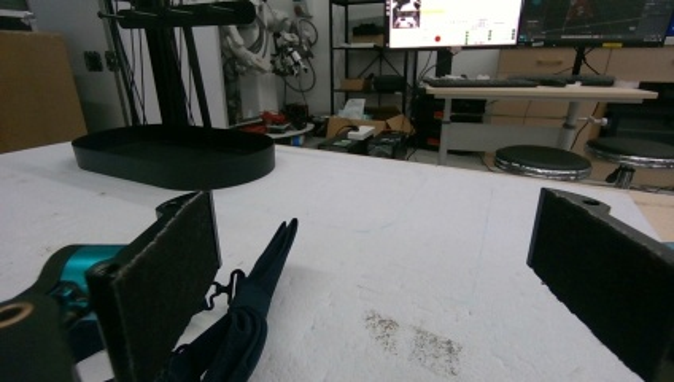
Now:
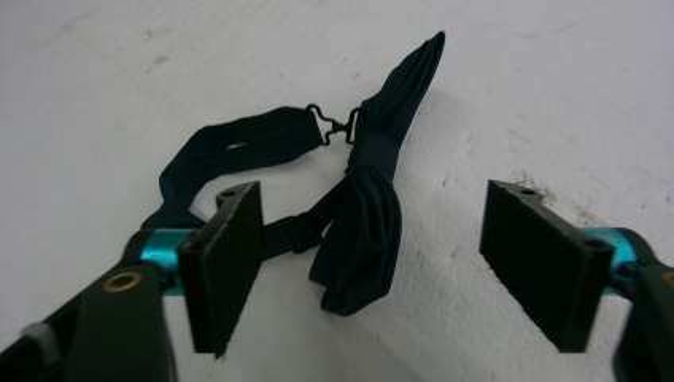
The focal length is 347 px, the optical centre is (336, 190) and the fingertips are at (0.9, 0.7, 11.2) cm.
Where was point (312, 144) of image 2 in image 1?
[198, 307]
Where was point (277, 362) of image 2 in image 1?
out of view
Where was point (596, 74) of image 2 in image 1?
[411, 247]
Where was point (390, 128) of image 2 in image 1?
[262, 279]
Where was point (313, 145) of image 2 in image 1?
[200, 308]
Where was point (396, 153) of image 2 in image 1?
[268, 300]
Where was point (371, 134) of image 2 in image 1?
[246, 285]
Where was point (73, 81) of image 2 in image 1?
out of view
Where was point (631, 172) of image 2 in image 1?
[444, 300]
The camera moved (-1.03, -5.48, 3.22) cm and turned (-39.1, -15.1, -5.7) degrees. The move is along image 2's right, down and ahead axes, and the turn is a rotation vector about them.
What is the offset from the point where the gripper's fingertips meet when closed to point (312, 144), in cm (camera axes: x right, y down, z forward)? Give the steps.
Match in image 1: (198, 307)
Lens distortion: small
Without the rotation = (198, 307) rotated by (39.1, 15.1, 5.7) degrees = (299, 50)
Disparity in y = 50 - 144 = -94 px
Pixels from centre = 50 - 190 = -140 px
Depth = (focal length * move down - pixels from centre * move ahead) / disparity = (347 * (-5.48) - (-140) * 3.22) / (-94) = (-1901.56 - (-450.8)) / (-94) = -1450.76 / (-94) = 15.4 cm
Right of the camera = (x - centre x) * depth / focal length = (312 - 336) * 15.4 / 347 = -1.1 cm
Down from the camera = (y - centre y) * depth / focal length = (144 - 190) * 15.4 / 347 = -2.0 cm
Offset = (right, down, depth) - fingertips = (-1.1, -2.0, 15.4) - (0.9, 0.7, 11.2) = (-2.0, -2.7, 4.2) cm
Between the fingers? no
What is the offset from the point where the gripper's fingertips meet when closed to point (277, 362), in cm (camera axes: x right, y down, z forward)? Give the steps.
Match in image 1: out of view, so can't triangulate
Depth ~ 12.4 cm
Right of the camera = (x - centre x) * depth / focal length = (277 - 336) * 12.4 / 347 = -2.1 cm
Down from the camera = (y - centre y) * depth / focal length = (362 - 190) * 12.4 / 347 = 6.1 cm
Offset = (right, down, depth) - fingertips = (-2.1, 6.1, 12.4) - (0.9, 0.7, 11.2) = (-3.0, 5.4, 1.2) cm
Between the fingers? no
